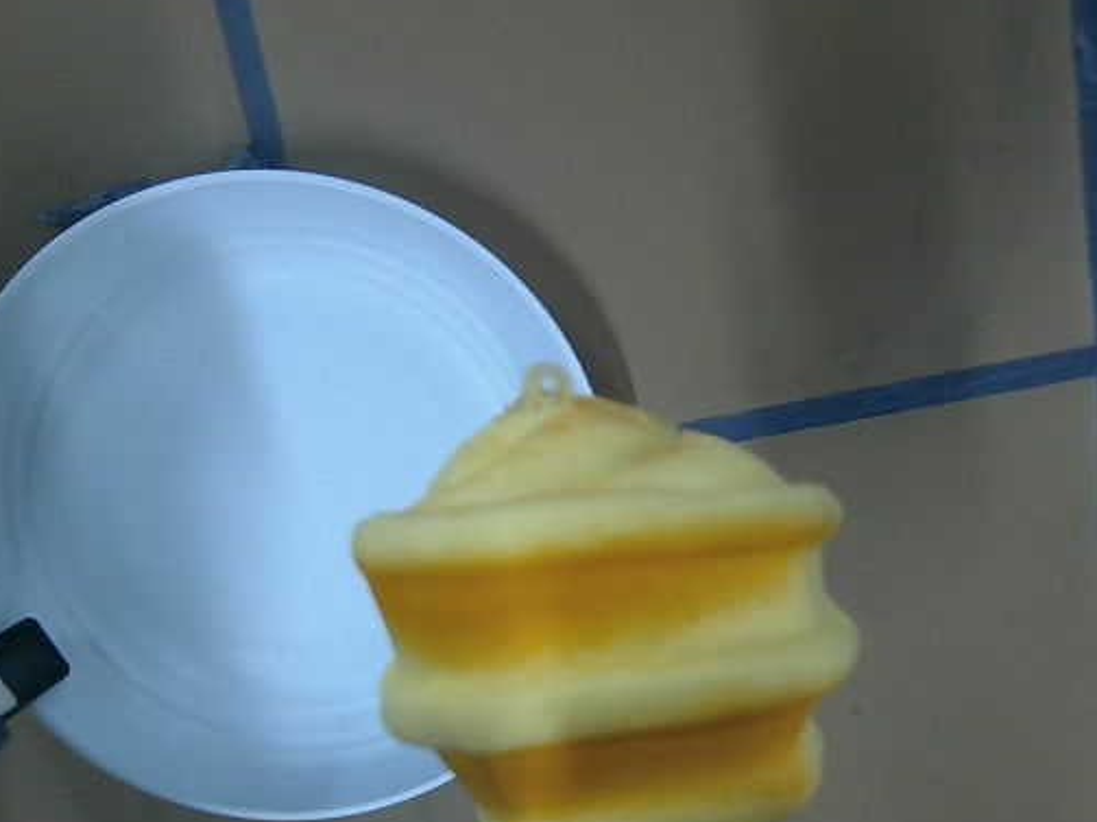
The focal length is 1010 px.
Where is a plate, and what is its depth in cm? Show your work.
Pixel: (240, 363)
Endpoints: (128, 782), (341, 180)
Size in the image = √((341 − 128)² + (782 − 180)²) = 639 px
Real size ≈ 20.2 cm
Depth = focal length × real size ÷ size in the image = 1010 × 20.2 ÷ 639 = 31.9 cm
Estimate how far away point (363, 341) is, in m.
0.319
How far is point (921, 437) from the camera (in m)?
0.326
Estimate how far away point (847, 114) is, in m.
0.299
